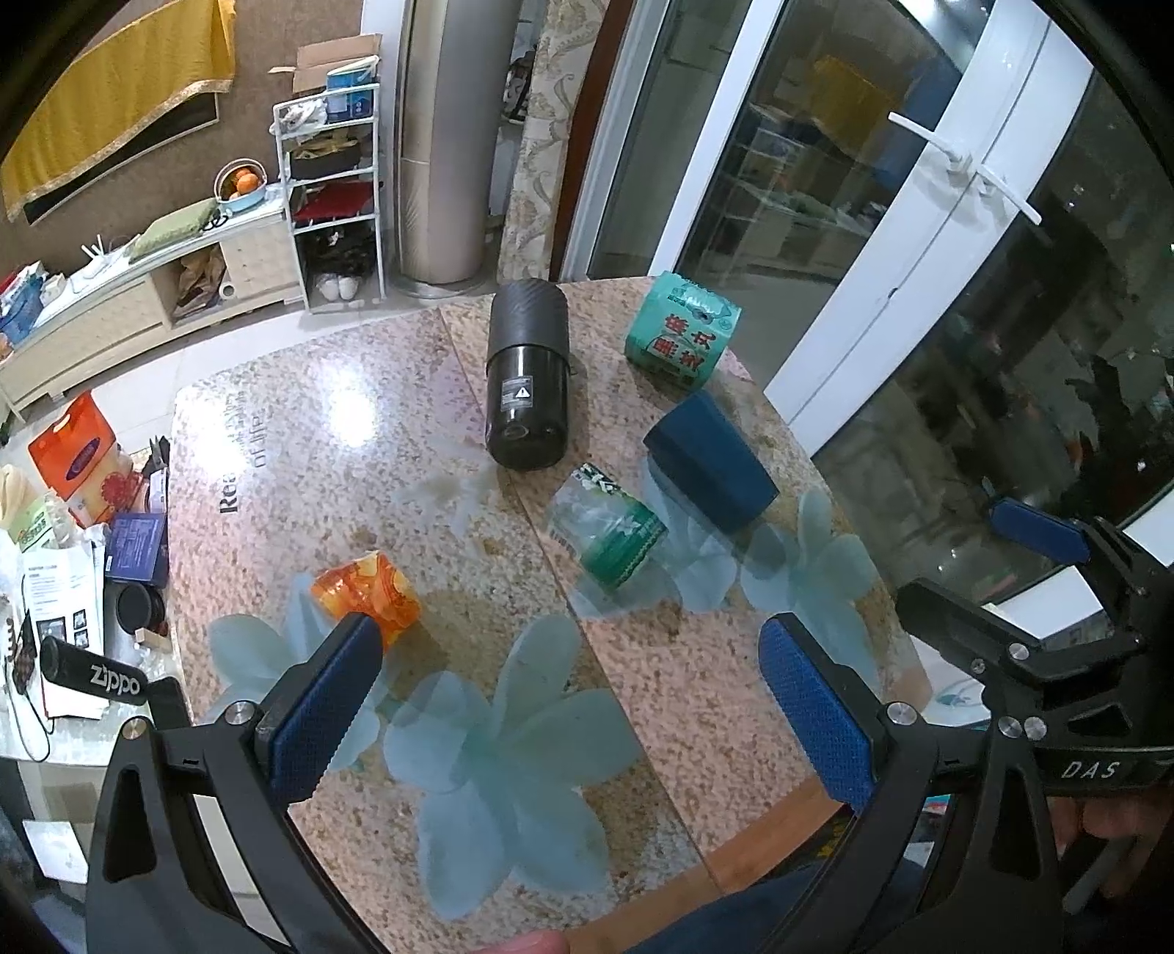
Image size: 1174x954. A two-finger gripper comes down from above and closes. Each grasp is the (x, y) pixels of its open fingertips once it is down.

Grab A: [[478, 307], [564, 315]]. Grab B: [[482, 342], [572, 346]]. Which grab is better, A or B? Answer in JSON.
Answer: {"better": "B", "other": "off_balance"}

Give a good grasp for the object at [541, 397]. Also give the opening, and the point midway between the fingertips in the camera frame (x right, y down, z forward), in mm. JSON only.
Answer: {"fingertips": [[476, 364], [577, 371]], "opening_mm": 90, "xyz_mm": [-45, -106, 386]}

